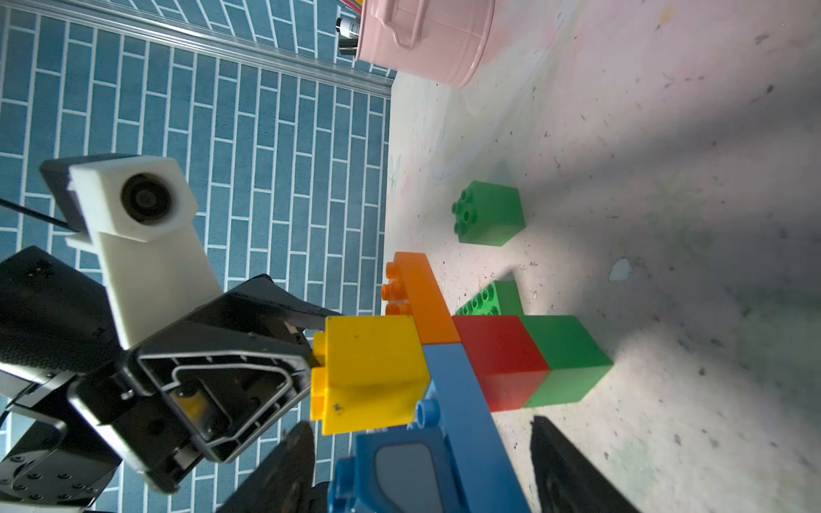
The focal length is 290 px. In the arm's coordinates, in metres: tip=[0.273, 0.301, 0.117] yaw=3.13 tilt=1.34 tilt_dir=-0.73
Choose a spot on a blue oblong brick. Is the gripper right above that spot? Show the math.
Blue oblong brick: at (458, 399)
Going straight down, the gripper lands at: (430, 429)
Offset right in the image ~ -0.002 m
Offset up in the image ~ 0.008 m
Image right, in the arm's axes = (cos(yaw), sin(yaw)) = (cos(3.13), sin(3.13)) = (-1.000, 0.012)
Image up, in the arm's axes = (-sin(yaw), cos(yaw)) = (-0.012, -1.000)
Move = offset right * image right + offset up * image up = -0.002 * (-1.000, 0.012) + 0.008 * (-0.012, -1.000) = (0.002, -0.008) m
Goal = tip + move = (0.273, 0.301) + (0.002, -0.008) = (0.275, 0.293) m
Distance to move = sqrt(0.002**2 + (-0.008)**2) = 0.008 m
Lined up (within 0.02 m)? 0.008 < 0.02, so yes
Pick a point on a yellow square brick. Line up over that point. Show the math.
Yellow square brick: at (368, 368)
Going straight down, the gripper lands at: (430, 429)
Offset right in the image ~ -0.013 m
Offset up in the image ~ 0.017 m
Image right, in the arm's axes = (cos(yaw), sin(yaw)) = (cos(3.13), sin(3.13)) = (-1.000, 0.012)
Image up, in the arm's axes = (-sin(yaw), cos(yaw)) = (-0.012, -1.000)
Move = offset right * image right + offset up * image up = -0.013 * (-1.000, 0.012) + 0.017 * (-0.012, -1.000) = (0.013, -0.017) m
Goal = tip + move = (0.273, 0.301) + (0.013, -0.017) = (0.286, 0.284) m
Distance to move = sqrt(0.013**2 + (-0.017)**2) = 0.021 m
Lined up before moving (within 0.02 m)? 0.021 >= 0.02, so no
